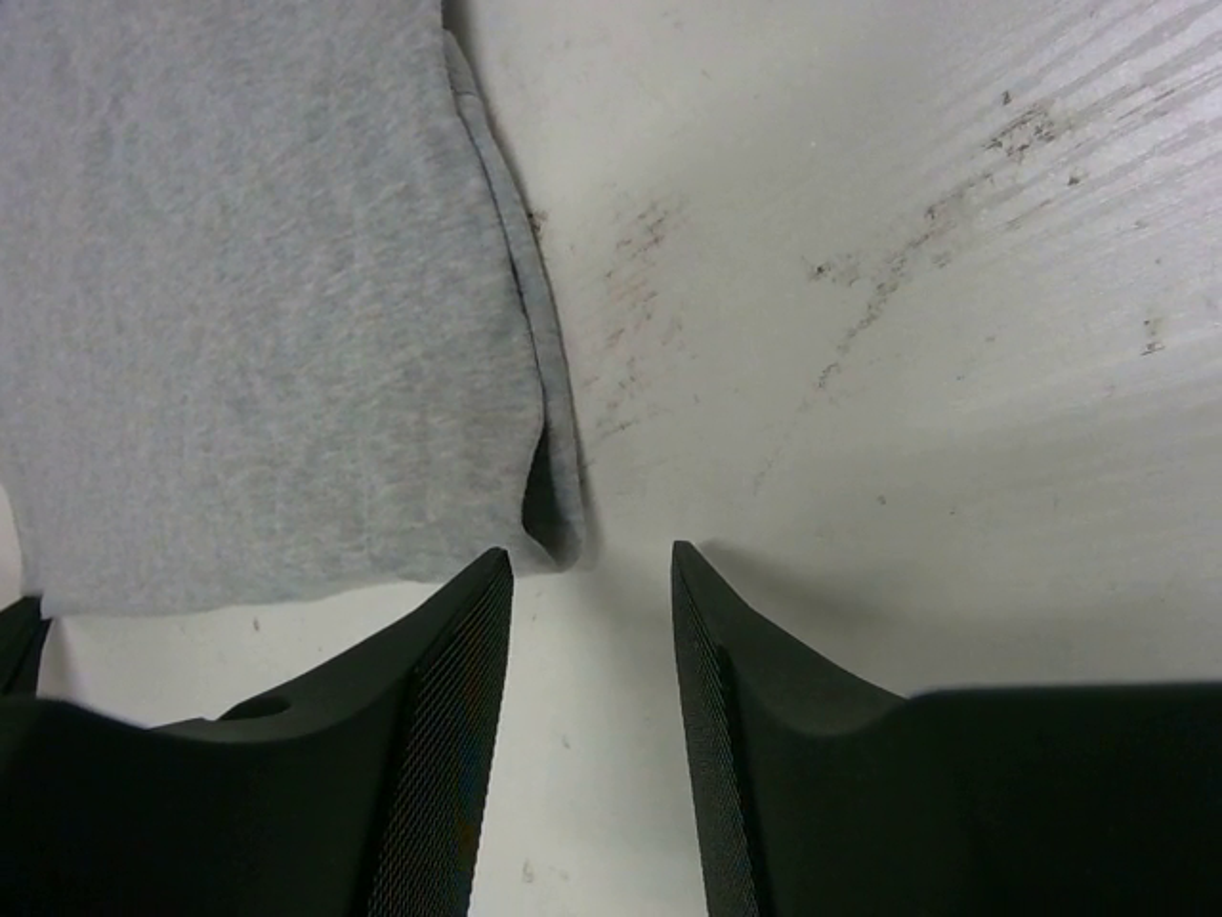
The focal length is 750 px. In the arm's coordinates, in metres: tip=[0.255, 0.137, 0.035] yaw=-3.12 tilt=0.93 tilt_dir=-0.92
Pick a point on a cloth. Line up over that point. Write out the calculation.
Cloth: at (287, 377)
Spot straight below the gripper: (644, 542)
Gap right in the picture: about -0.135 m
Gap up in the picture: about 0.034 m
Picture right, in the arm's axes = (cos(yaw), sin(yaw)) = (cos(-3.12), sin(-3.12)) = (-1.000, -0.022)
Picture up, in the arm's axes = (-sin(yaw), cos(yaw)) = (0.022, -1.000)
Move = gap right * picture right + gap up * picture up = -0.135 * (-1.000, -0.022) + 0.034 * (0.022, -1.000) = (0.136, -0.031) m
Goal = tip + move = (0.255, 0.137) + (0.136, -0.031) = (0.391, 0.106) m
Length of the move = sqrt(0.136^2 + (-0.031)^2) = 0.139 m
Already lined up (within 0.02 m)? 0.139 >= 0.02, so no
